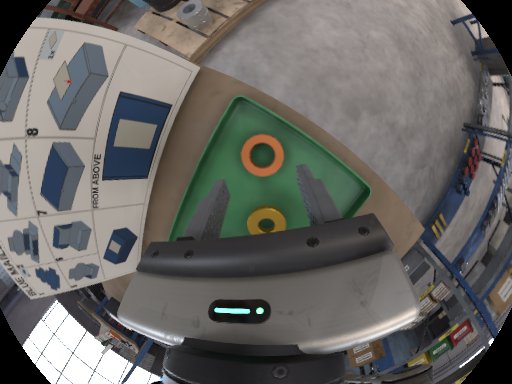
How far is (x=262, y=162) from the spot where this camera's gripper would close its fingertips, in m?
0.05

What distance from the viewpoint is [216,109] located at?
0.18 m

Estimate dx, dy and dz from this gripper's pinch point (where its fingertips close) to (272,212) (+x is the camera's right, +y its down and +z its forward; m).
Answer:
(0.015, 0.035, 0.053)

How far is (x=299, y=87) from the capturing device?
81.9cm

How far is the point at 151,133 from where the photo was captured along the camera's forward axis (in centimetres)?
16.9

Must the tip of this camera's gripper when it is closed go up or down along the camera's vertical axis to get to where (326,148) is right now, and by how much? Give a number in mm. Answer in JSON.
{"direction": "up", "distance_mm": 37}

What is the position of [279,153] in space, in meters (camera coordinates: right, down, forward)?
(0.026, -0.042, 0.180)

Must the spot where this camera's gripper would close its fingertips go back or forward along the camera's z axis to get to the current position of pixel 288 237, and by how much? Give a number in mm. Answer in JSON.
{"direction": "back", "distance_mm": 90}

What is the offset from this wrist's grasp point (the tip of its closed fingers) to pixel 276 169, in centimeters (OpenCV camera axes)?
(1.8, -1.5, 3.4)

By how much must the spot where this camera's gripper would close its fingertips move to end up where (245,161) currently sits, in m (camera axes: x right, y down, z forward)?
(-0.017, -0.024, 0.034)

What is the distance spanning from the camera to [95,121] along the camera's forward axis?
0.10 m

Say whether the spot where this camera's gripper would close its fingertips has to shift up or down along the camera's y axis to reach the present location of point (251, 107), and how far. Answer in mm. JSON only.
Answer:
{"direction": "up", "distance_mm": 84}

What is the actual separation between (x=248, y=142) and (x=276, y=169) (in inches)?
1.69

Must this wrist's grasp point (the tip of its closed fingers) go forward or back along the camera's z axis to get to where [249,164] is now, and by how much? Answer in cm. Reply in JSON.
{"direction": "forward", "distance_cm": 3.5}

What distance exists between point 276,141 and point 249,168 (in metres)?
0.04

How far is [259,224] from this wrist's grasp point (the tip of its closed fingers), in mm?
91

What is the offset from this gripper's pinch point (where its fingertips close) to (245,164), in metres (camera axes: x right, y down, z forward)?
(-0.017, -0.021, 0.035)

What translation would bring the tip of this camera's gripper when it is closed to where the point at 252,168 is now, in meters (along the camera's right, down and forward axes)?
(-0.009, -0.017, 0.036)

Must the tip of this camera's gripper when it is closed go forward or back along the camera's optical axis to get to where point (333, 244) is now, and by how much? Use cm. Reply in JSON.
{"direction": "back", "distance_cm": 9.9}

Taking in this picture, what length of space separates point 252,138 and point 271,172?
4.3cm
